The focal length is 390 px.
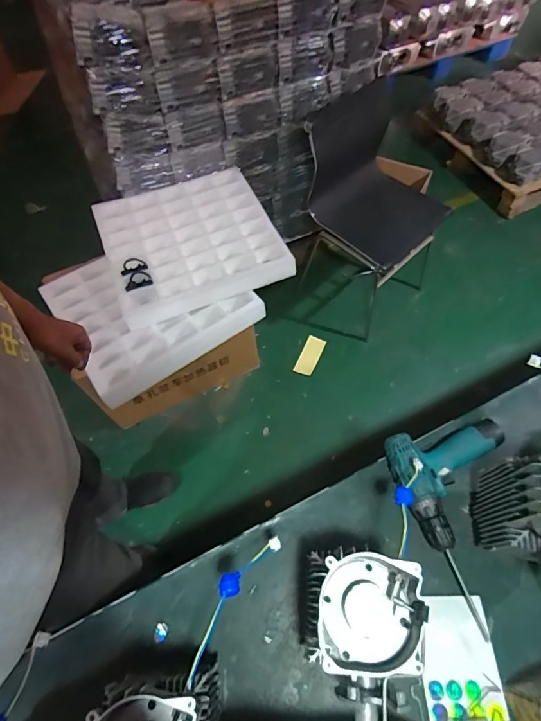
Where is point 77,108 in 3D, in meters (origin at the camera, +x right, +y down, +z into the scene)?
(-0.675, -0.880, 1.373)

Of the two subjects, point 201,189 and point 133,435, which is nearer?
point 201,189

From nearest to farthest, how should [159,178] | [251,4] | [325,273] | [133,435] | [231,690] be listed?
[231,690], [251,4], [159,178], [133,435], [325,273]

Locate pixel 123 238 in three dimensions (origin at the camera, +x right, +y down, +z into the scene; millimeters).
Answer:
(-489, -405, 1301)

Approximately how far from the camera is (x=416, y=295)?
5.890 feet

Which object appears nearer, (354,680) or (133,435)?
(354,680)

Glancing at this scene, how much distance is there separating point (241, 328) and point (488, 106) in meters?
2.00

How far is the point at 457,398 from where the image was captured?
1.46m

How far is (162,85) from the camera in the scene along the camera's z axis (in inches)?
46.69

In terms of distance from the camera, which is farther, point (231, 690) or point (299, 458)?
point (299, 458)

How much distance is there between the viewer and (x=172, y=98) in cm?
122.1

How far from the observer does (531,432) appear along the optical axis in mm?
728

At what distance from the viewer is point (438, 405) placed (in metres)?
1.45

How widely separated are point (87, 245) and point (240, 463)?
5.348 ft

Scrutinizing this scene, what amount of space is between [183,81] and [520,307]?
162.2 cm

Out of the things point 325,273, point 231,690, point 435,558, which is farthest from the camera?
point 325,273

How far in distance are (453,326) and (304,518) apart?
1350mm

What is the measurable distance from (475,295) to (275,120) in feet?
3.85

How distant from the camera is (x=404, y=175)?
6.180 ft

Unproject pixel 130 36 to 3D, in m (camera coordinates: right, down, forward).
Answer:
(-0.385, -0.894, 1.083)

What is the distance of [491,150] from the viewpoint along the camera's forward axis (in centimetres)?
194.3

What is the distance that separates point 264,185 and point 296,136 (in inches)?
8.18

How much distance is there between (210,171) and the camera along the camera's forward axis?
1422mm
